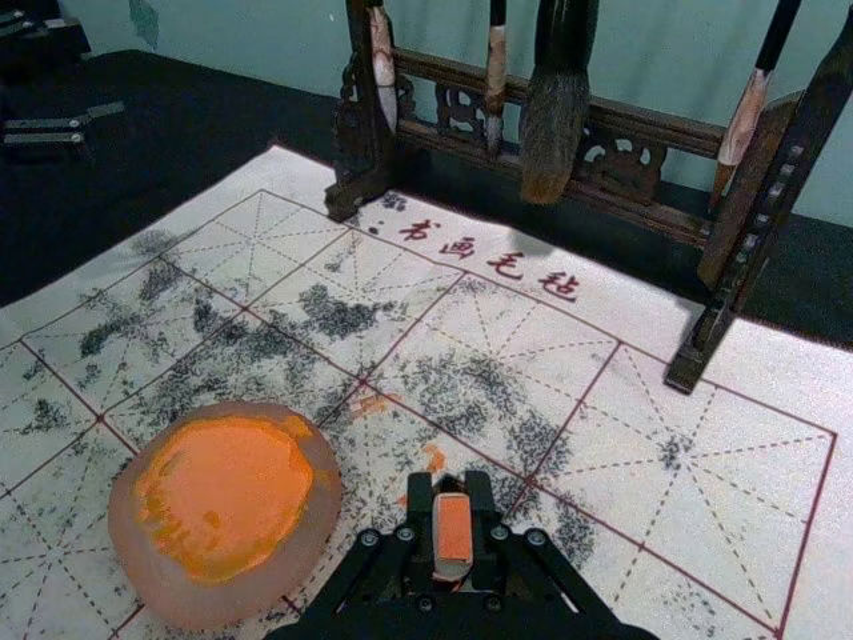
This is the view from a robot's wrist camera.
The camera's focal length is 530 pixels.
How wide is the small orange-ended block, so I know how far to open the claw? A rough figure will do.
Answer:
1 centimetre
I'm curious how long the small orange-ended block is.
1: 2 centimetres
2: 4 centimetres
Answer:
1
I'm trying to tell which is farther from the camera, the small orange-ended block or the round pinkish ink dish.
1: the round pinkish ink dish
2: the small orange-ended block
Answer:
1
